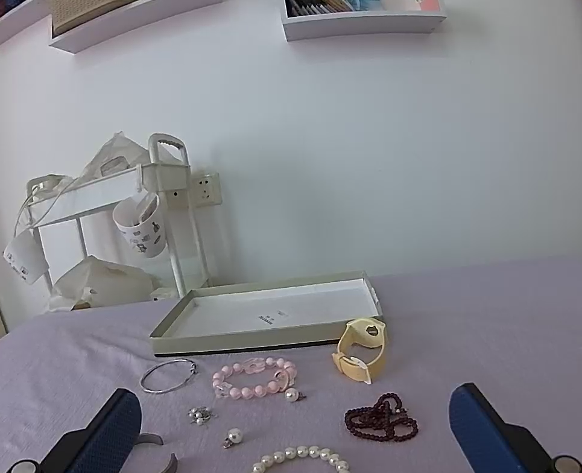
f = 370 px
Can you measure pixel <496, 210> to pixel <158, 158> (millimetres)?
887 millimetres.
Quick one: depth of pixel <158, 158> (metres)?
0.735 metres.
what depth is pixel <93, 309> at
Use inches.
27.0 inches.
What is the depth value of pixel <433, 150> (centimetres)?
93.1 centimetres.
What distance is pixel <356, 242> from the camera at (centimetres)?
99.2 centimetres.
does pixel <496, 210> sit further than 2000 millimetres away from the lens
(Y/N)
N.
